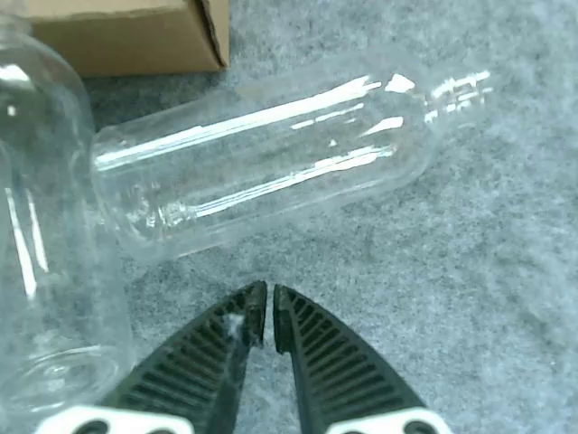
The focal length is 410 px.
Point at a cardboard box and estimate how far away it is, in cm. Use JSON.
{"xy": [105, 36], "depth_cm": 11.8}
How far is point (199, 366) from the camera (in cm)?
9.0
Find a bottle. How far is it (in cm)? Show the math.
Location: (191, 176)
Endpoints: (103, 204), (490, 80)
Size in pixels = sqrt((490 - 103)^2 + (204 - 80)^2) = 406 px
True size ≈ 14.2 cm
Depth = focal length * true size / size in pixels = 410 * 14.2 / 406 = 14.3 cm
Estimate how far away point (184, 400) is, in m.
0.08
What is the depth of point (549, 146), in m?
0.14
